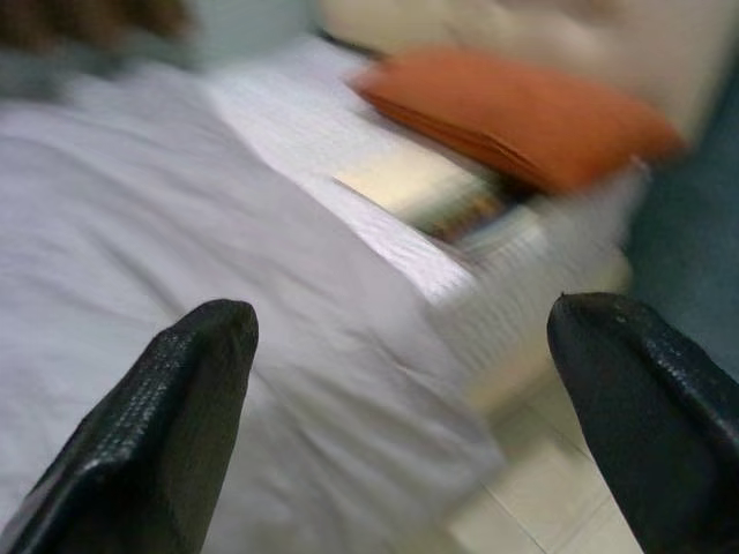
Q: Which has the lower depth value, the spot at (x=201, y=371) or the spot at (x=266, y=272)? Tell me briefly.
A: Should be the spot at (x=201, y=371).
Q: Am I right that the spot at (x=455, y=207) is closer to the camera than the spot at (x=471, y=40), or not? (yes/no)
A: yes
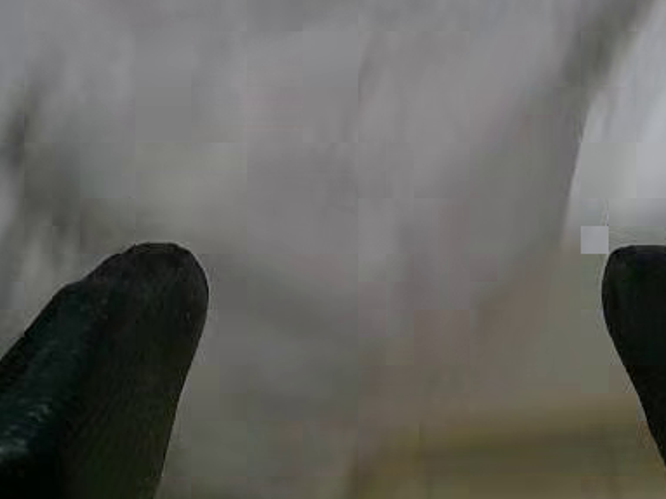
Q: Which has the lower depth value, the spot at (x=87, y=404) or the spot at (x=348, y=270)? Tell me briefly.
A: Should be the spot at (x=87, y=404).
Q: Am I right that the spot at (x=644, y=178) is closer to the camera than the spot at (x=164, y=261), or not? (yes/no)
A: no
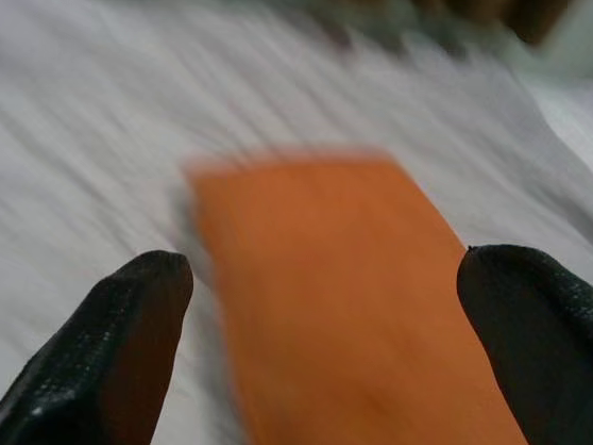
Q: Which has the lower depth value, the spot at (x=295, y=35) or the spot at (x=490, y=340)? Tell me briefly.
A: Should be the spot at (x=490, y=340).
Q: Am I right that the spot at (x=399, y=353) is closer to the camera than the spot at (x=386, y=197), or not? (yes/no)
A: yes
